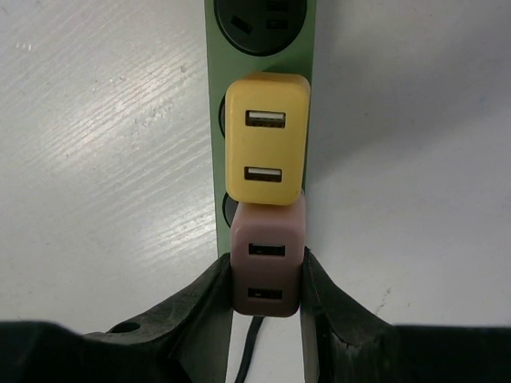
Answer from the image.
Quick one: the pink plug near (267, 232) narrower than 0.01 m? Answer in JSON.
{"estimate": false}
Against the socket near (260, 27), is the pink plug near (267, 232) down or up in the picture? Answer in JSON.
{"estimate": "down"}
Picture-wise, is the yellow plug near (267, 104) up or down from the pink plug near (267, 232)? Answer in JSON.
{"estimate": "up"}
